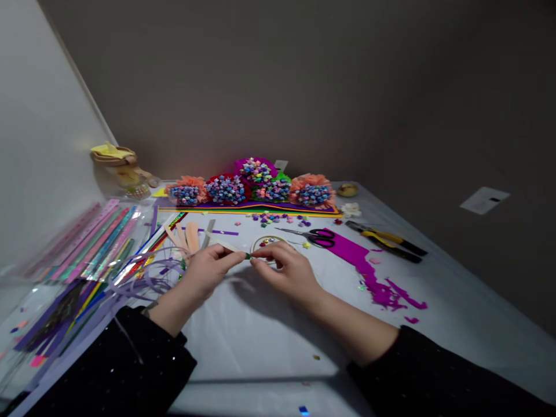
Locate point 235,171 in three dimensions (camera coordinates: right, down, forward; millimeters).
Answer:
(-113, -131, 470)

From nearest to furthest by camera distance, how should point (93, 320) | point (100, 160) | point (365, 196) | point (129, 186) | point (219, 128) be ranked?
1. point (93, 320)
2. point (100, 160)
3. point (129, 186)
4. point (365, 196)
5. point (219, 128)

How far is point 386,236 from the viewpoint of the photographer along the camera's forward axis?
1.568 ft

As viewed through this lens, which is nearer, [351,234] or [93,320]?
[93,320]

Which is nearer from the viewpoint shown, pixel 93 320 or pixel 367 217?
pixel 93 320

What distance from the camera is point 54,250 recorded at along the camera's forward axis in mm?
265

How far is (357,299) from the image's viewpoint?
0.35 meters

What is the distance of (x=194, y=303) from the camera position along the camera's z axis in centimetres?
22.4

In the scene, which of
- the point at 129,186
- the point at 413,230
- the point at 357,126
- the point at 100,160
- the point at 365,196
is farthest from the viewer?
the point at 357,126

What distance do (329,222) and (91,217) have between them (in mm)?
592

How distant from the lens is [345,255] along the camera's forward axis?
1.387 ft

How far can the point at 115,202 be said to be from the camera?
0.41 metres

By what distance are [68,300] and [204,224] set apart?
28.6 centimetres

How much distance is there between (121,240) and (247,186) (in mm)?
339

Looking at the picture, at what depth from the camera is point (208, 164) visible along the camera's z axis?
1.09m

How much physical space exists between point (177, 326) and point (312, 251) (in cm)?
29.6

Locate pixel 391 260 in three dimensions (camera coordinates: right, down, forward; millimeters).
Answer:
(219, 141, 433)

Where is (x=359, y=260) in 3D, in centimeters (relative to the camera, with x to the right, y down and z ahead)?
(15.8, 14.1, 41.9)

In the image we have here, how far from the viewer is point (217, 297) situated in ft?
0.95

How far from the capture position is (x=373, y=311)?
33.6 cm

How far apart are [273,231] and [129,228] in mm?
341

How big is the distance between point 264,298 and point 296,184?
368 mm
